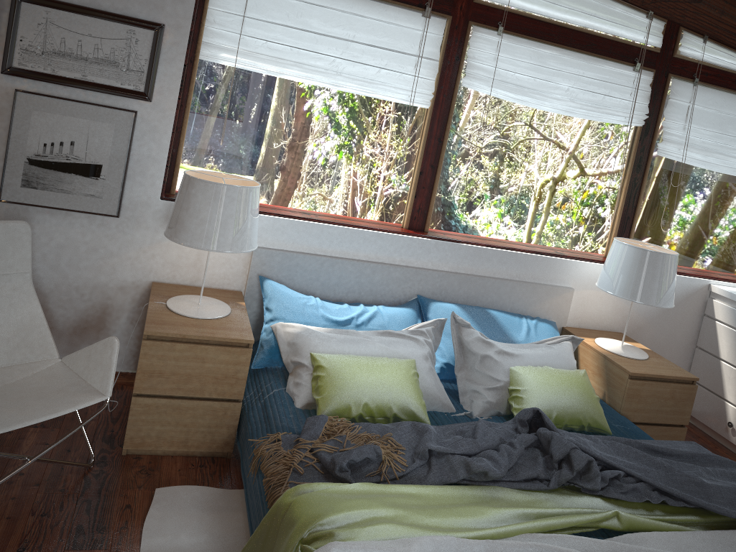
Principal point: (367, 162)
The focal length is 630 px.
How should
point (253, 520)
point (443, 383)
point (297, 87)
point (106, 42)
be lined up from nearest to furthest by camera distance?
point (253, 520)
point (106, 42)
point (443, 383)
point (297, 87)

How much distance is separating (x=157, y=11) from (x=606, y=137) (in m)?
2.62

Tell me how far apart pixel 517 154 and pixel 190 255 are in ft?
6.18

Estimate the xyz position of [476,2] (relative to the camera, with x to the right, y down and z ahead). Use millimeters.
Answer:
(589, -870, 3416)

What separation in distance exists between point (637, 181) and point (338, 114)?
1.93 metres

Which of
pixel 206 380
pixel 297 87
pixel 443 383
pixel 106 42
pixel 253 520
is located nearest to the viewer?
pixel 253 520

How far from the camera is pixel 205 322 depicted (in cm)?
262

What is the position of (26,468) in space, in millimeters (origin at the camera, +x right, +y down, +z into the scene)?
(-1233, 1109, 2267)

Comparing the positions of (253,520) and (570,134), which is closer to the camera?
(253,520)

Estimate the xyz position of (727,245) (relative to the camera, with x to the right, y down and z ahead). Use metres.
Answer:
(2.37, 0.55, 4.14)

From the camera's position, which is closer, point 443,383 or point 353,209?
point 443,383

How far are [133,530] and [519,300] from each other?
2238 millimetres

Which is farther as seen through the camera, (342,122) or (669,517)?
(342,122)

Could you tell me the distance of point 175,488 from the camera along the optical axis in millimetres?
2286

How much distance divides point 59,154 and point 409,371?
5.91 feet

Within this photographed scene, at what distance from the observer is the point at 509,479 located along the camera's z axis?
2.12 m

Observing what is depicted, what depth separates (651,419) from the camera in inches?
124

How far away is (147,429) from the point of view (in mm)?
2457

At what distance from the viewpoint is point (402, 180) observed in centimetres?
345

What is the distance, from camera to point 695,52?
3836 millimetres

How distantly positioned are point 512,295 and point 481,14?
157 centimetres

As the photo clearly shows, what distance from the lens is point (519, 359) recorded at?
291 cm

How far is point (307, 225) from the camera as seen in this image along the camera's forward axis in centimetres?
319
